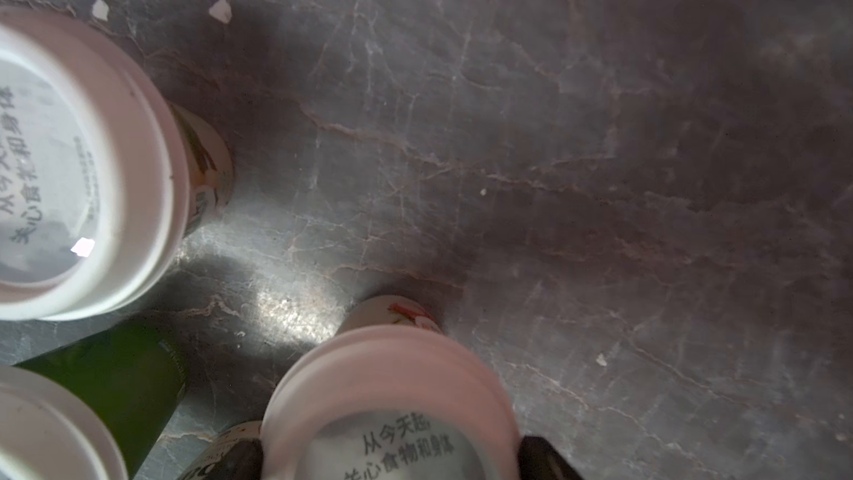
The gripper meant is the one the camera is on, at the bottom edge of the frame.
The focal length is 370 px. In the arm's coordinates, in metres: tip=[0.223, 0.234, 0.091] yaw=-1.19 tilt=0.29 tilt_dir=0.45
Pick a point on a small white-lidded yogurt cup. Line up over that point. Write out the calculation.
Small white-lidded yogurt cup: pixel (43, 181)
Where the gripper would land: (391, 335)
Gap right in the picture ≈ -0.091 m
Gap up in the picture ≈ 0.066 m
Picture right, in the arm's axes = (cos(yaw), sin(yaw)) = (cos(-1.19), sin(-1.19)) = (0.372, -0.928)
Picture up, in the arm's axes = (-sin(yaw), cos(yaw)) = (0.928, 0.372)
Move = gap right × picture right + gap up × picture up = -0.091 × (0.372, -0.928) + 0.066 × (0.928, 0.372) = (0.027, 0.109) m
Target = tip + move = (0.223, 0.234) + (0.027, 0.109) = (0.250, 0.343) m
Distance to move = √(0.027² + 0.109²) = 0.112 m
Lined up already (within 0.02 m)? 0.112 ≥ 0.02, so no
